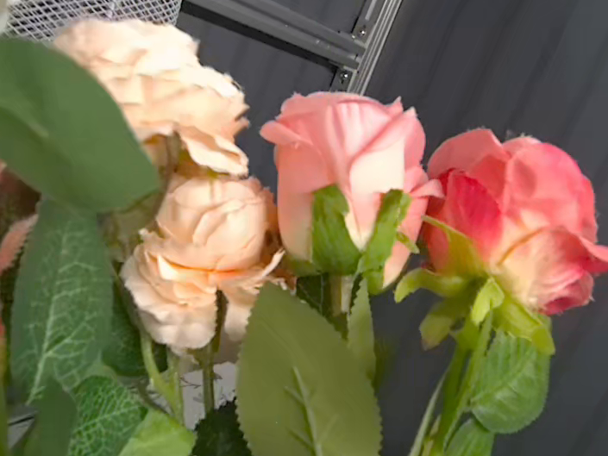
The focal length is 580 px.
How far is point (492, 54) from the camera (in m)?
0.69
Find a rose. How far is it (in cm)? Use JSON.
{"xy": [516, 201], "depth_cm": 19.8}
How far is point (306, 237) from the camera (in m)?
0.18
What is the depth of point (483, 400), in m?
0.21
